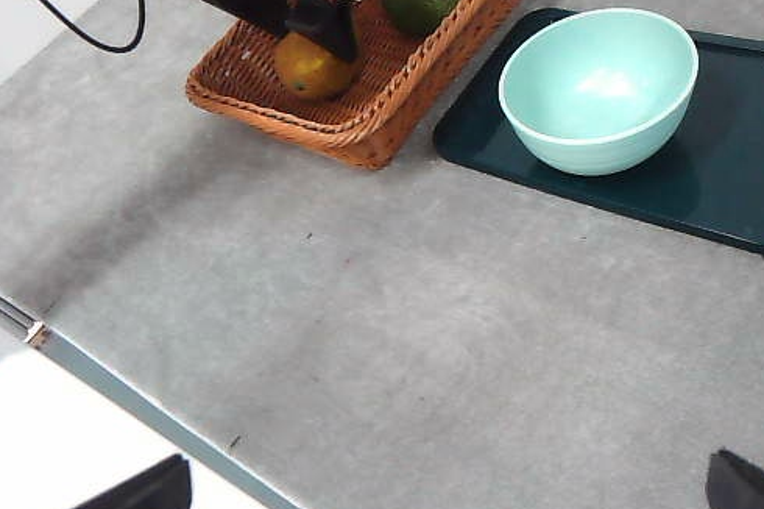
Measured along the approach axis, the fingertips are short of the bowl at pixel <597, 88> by 40.0 centimetres.
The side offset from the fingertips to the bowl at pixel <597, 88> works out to 10.2 centimetres to the right.
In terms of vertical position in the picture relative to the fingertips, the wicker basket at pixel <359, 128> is further up.
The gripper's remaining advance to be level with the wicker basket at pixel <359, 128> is 37.2 centimetres.
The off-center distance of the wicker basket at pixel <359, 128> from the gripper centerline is 5.9 centimetres to the left.
